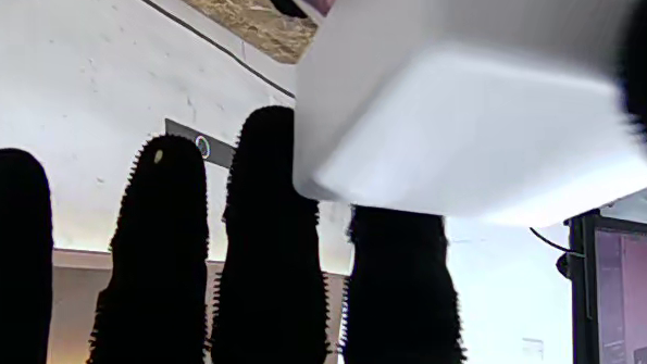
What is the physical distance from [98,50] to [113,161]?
0.12m

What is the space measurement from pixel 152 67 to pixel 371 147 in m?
0.63

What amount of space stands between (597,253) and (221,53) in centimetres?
52.8

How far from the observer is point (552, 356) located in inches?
57.08

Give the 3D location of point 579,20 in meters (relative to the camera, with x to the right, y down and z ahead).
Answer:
(0.028, -0.018, 0.070)

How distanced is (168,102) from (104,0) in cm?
12.9

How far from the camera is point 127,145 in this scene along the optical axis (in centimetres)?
60.3

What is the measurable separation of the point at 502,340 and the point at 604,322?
69.0 cm

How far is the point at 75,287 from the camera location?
1.764 feet

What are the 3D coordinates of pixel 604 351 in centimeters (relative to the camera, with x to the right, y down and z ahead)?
(32.1, 19.6, 71.9)

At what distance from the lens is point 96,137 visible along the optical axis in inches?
22.40

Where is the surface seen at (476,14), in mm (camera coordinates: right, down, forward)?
(17, -19, 68)

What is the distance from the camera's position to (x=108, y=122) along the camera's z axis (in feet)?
1.92

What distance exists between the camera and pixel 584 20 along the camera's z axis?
0.229ft

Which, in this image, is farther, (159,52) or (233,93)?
(233,93)

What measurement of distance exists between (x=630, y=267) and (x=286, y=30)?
547 mm

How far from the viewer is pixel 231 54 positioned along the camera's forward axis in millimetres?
821

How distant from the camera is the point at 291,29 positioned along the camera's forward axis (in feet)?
2.77

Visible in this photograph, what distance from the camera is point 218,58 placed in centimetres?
79.0
